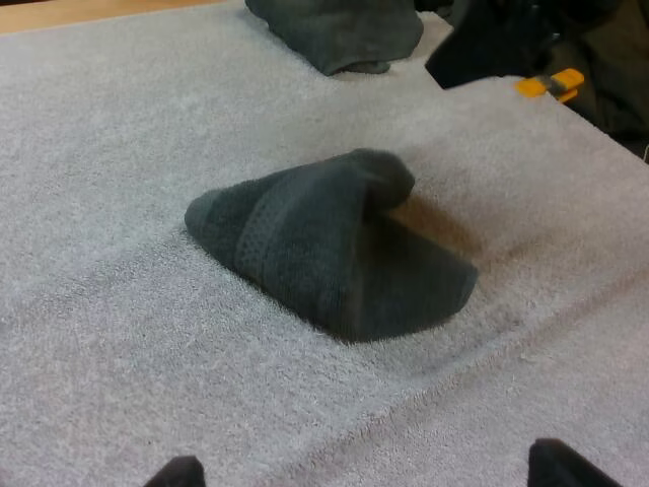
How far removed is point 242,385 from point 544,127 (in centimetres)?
39.3

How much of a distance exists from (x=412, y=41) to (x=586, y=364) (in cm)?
37.1

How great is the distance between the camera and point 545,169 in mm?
548

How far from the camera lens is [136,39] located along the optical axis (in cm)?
54.0

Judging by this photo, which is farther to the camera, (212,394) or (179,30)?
(179,30)

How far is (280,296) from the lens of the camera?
399mm

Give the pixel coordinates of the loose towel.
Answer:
(335, 245)

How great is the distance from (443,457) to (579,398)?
109mm

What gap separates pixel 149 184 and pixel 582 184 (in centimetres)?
36.5

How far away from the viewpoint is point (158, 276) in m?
0.391

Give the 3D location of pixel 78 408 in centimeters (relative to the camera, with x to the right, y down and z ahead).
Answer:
(-13.8, 8.3, 33.4)

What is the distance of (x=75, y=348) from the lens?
351 mm

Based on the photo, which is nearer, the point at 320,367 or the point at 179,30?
the point at 320,367

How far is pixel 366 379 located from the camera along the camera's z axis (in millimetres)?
379

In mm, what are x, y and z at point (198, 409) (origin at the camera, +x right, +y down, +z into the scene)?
(-77, 87, 345)

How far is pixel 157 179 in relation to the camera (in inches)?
17.44

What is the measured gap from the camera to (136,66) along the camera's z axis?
516 mm
